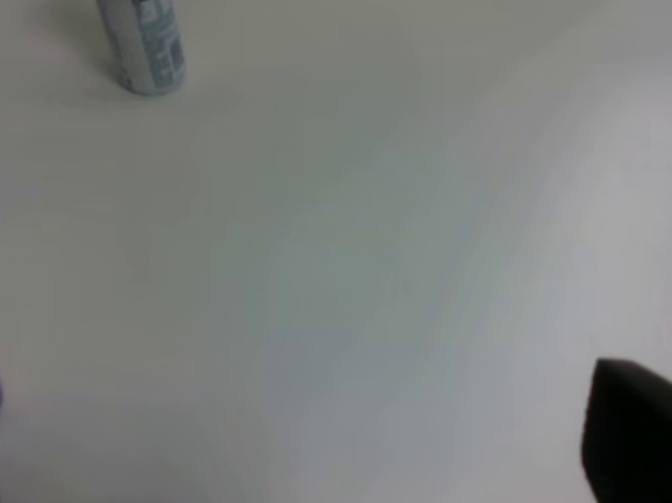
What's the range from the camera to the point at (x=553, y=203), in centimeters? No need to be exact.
~47 cm.
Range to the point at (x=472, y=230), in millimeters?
~457 mm.
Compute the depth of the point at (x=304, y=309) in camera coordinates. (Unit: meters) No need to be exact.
~0.42 m.
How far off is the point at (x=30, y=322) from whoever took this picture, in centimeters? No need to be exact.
~42 cm.
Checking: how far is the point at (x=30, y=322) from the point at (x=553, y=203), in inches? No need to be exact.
~13 in.
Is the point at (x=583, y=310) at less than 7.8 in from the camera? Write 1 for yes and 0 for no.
0
